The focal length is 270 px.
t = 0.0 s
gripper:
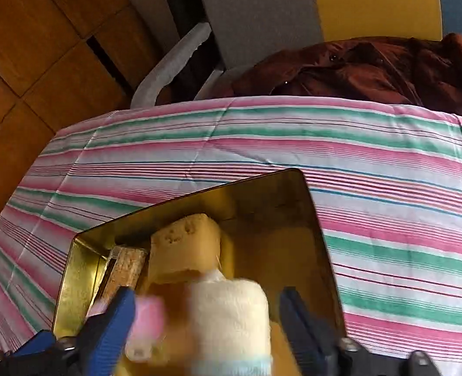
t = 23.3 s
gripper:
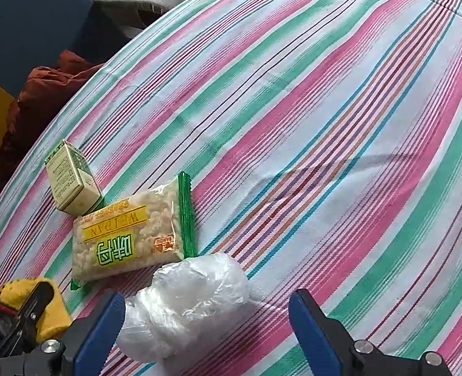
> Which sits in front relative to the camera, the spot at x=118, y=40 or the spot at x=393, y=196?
The spot at x=393, y=196.
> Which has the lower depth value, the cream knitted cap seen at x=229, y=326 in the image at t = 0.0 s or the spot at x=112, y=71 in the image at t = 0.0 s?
The cream knitted cap seen at x=229, y=326 in the image at t = 0.0 s.
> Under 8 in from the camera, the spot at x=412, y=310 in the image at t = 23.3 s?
Yes.
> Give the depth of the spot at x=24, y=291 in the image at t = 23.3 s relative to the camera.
6.0 in.
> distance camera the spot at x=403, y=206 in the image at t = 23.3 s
5.3 in.
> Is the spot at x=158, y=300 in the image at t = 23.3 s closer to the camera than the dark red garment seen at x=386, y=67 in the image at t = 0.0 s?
Yes.
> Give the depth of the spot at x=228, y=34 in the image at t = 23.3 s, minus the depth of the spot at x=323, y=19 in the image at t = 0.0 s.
-16.0 in.
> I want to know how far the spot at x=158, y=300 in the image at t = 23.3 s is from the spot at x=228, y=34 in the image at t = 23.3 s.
10.0 in.
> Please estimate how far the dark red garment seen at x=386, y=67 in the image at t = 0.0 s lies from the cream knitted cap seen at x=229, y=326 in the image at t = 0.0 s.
21.8 in.
